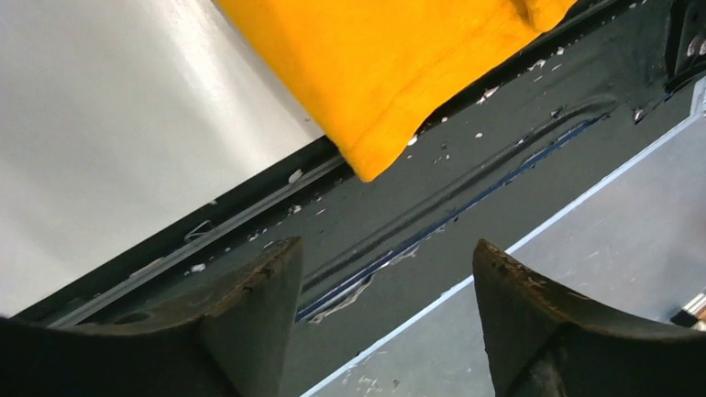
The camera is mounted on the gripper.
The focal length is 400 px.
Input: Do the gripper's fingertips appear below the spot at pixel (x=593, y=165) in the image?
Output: yes
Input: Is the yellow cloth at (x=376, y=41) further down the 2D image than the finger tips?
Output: no
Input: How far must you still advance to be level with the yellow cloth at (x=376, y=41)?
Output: approximately 2.8 in
